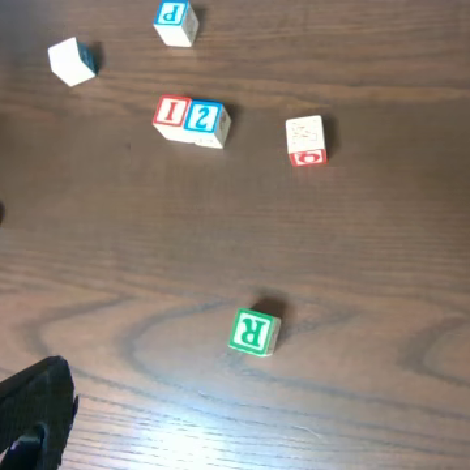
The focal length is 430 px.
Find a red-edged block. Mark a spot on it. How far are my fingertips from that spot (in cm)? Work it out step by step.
Where the fingertips would meet: pixel (271, 388), depth ≈ 9.5 cm
Red-edged block: pixel (174, 105), depth ≈ 37.6 cm
Forward = object depth − fingertip depth = 37.6 − 9.5 = 28.1 cm
Right of the fingertips ≈ -8.7 cm
Down from the fingertips ≈ -14.9 cm
Straight-line distance = √(forward² + right² + down²) = √(28.1² + (-8.7)² + (-14.9)²) = 33.0 cm
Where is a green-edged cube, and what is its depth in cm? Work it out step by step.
Location: (255, 332)
Edges: (234, 327), (275, 339)
Size in the image = √((275 − 234)² + (339 − 327)²) = 43 px
Actual size ≈ 3.2 cm
Distance = focal length × actual size / size in the image = 430 × 3.2 / 43 = 32.0 cm
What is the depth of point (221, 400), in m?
0.335
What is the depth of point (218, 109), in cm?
36.5
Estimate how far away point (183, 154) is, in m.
0.398
